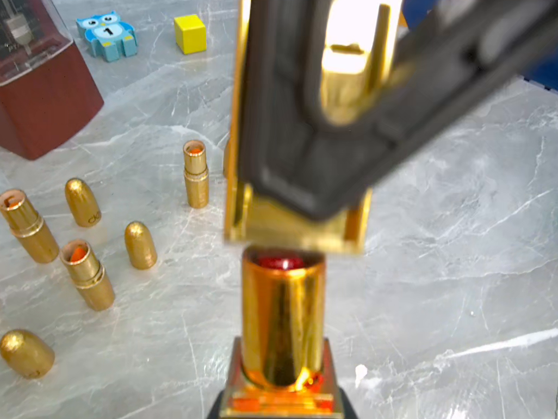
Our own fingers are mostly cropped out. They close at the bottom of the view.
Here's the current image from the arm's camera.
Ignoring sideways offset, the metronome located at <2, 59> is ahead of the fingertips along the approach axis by 22.9 centimetres.
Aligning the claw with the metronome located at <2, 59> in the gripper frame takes 21.2 centimetres to the left and 5.0 centimetres up.
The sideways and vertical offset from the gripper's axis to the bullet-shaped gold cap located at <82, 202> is 14.8 centimetres to the left and 3.7 centimetres down.
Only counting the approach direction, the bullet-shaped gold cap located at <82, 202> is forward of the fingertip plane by 17.9 centimetres.
